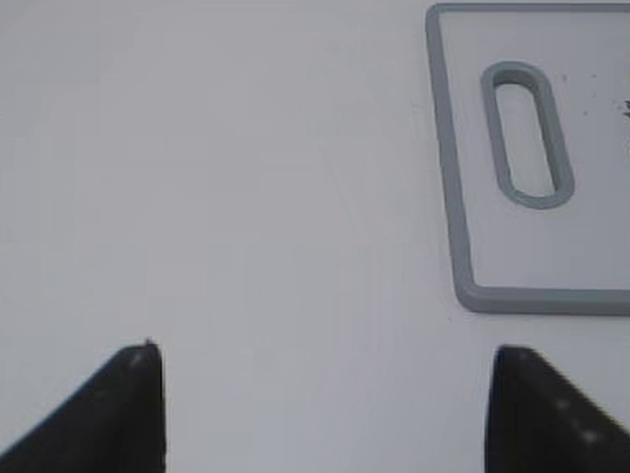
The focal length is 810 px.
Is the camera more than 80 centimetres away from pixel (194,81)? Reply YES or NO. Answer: NO
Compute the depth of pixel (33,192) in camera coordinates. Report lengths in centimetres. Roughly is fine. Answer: around 43 centimetres
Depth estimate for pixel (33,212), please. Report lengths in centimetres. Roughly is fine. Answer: around 42 centimetres
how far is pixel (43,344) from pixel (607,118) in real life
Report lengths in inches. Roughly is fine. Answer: around 13 inches
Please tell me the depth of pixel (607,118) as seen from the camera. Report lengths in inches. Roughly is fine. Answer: around 18 inches
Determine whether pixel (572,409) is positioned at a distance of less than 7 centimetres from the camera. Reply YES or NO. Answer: NO
